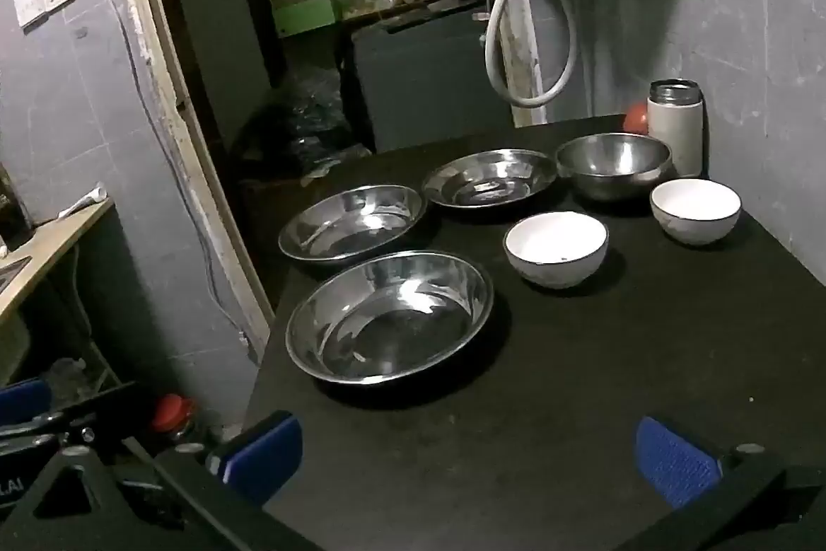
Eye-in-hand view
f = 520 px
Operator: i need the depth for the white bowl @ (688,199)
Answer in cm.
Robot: 49.2 cm
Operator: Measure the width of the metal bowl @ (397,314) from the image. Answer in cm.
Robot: 16.2 cm
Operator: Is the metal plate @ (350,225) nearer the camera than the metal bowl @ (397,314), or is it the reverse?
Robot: the metal bowl
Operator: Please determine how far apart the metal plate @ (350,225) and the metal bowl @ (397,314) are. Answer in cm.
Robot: 19.4 cm
